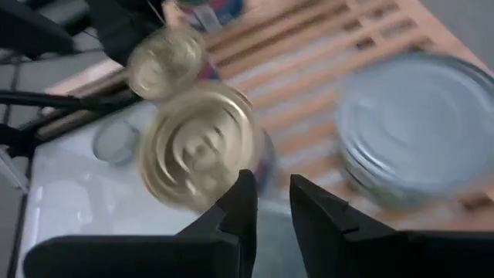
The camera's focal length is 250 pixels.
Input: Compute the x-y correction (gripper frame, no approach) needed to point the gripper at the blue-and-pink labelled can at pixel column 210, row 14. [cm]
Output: 5.6 cm left; 9.0 cm up
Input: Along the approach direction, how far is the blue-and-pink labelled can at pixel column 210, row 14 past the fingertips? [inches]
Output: ~8.5 in
